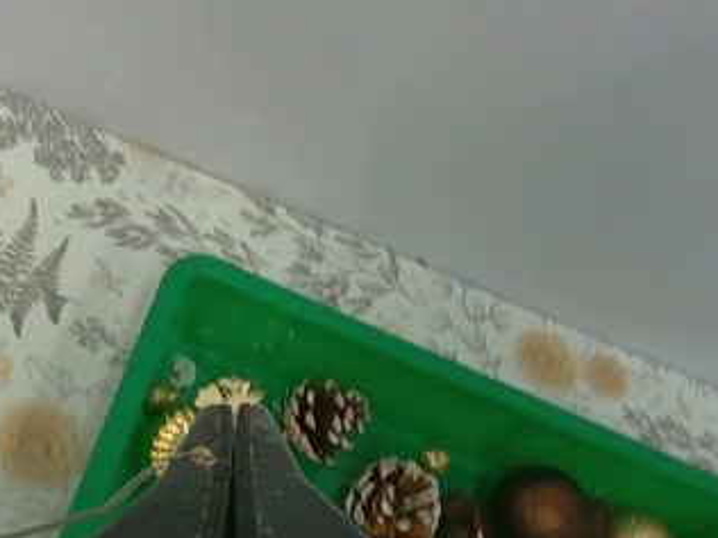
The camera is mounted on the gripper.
**Question:** please estimate depth for the spot at pixel x=550, y=53
Options: 39.8 centimeters | 21.0 centimeters | 75.3 centimeters | 142.8 centimeters
**Answer:** 39.8 centimeters

**Question:** Find the depth of the spot at pixel x=228, y=225.
Options: 86.4 centimeters | 48.4 centimeters
**Answer:** 48.4 centimeters

**Question:** Which one is closer to the lens, the spot at pixel x=453, y=262 or the spot at pixel x=423, y=432, in this image?
Options: the spot at pixel x=423, y=432 | the spot at pixel x=453, y=262
**Answer:** the spot at pixel x=423, y=432

**Question:** Estimate how far from the lens the spot at pixel x=139, y=141 is.
Options: 86.3 centimeters | 48.4 centimeters | 153.7 centimeters | 273.8 centimeters
**Answer:** 48.4 centimeters

**Question:** What depth does the camera see the spot at pixel x=92, y=520 at?
Options: 31.9 centimeters | 51.4 centimeters | 133.9 centimeters | 83.0 centimeters
**Answer:** 31.9 centimeters

